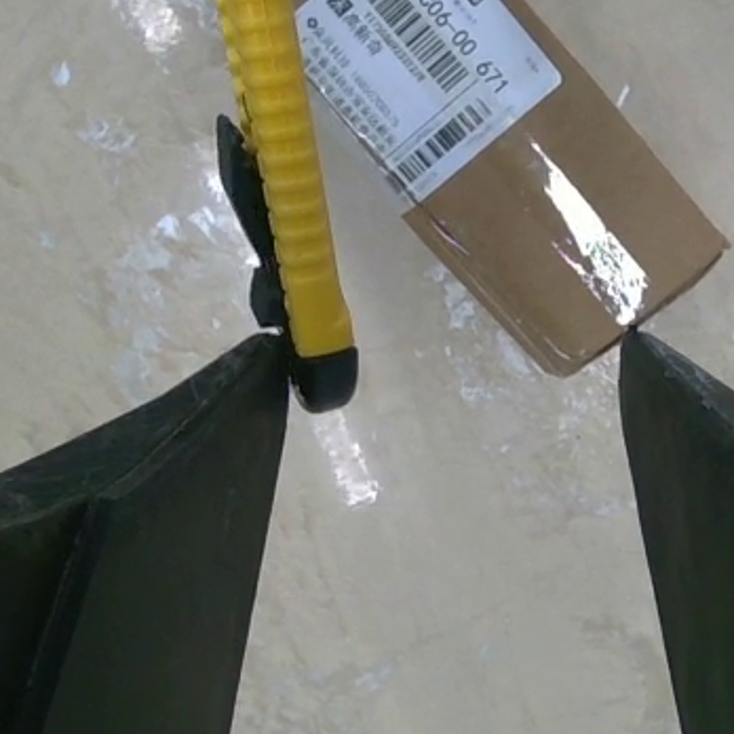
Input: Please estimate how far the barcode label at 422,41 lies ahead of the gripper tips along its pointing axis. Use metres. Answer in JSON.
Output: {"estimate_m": 0.148}
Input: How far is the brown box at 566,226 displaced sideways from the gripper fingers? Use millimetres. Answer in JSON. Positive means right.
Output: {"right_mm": 38}
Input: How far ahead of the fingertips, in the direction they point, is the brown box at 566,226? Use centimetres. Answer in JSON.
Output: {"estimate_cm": 10.6}
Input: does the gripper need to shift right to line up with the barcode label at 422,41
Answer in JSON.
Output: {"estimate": false}
